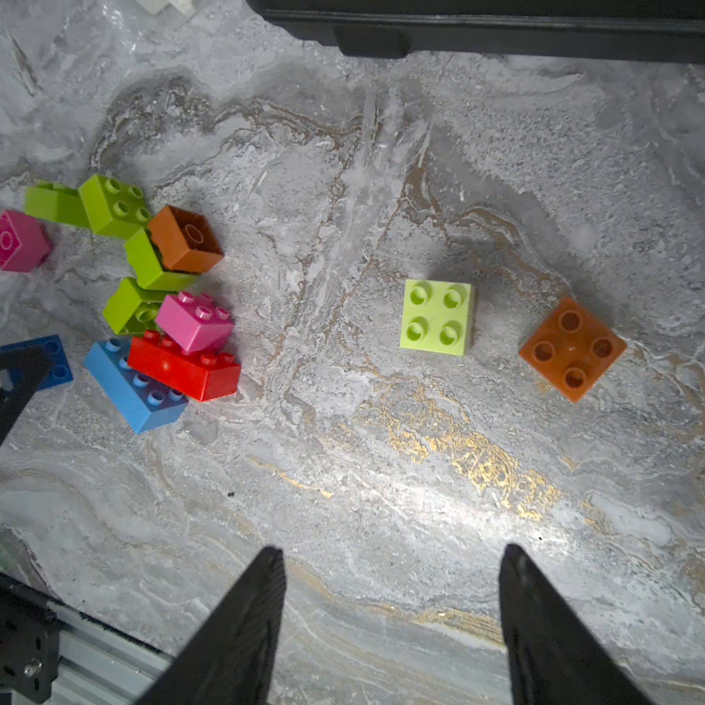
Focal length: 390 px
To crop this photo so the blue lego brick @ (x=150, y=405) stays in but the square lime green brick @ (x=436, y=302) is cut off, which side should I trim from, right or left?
Right.
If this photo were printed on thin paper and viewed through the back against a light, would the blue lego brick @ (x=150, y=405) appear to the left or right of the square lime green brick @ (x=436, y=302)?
Right.
